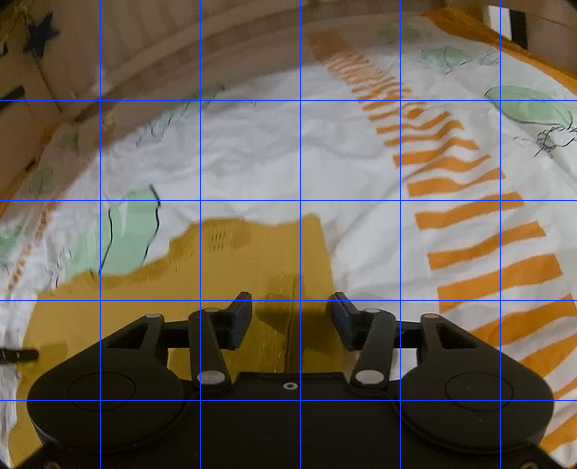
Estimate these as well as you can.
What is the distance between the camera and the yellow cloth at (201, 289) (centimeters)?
18.0 cm

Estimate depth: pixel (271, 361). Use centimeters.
13.2 cm

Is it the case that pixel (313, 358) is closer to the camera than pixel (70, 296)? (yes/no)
yes

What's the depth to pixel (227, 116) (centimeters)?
42.2 cm

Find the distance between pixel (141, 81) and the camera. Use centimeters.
81.5 cm

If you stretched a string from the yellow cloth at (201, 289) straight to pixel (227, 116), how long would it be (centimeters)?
34.6 cm

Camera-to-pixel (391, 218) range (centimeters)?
17.8 cm

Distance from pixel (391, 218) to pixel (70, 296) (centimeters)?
36.1 cm

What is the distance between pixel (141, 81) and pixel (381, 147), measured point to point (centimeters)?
103.7 cm

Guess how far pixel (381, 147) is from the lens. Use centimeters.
23.6 cm

